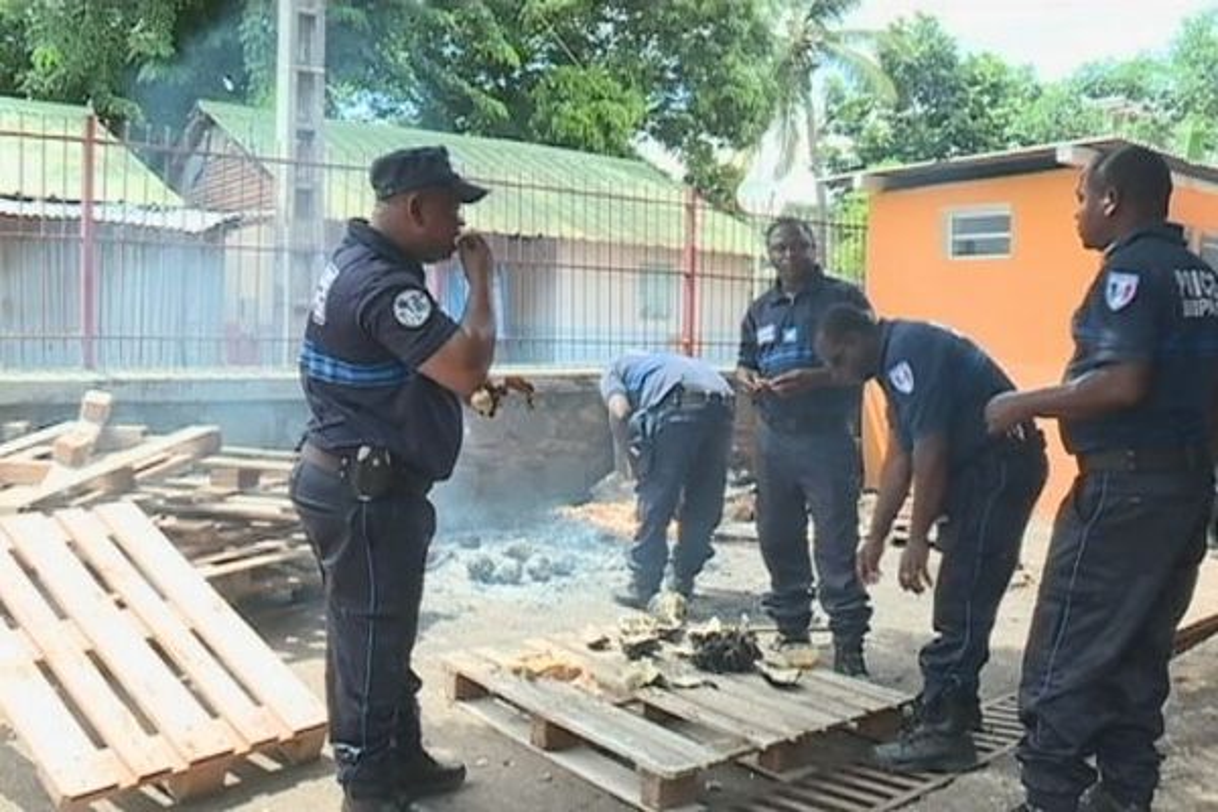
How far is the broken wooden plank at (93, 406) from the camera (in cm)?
638.3
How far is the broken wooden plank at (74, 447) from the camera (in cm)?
585.5
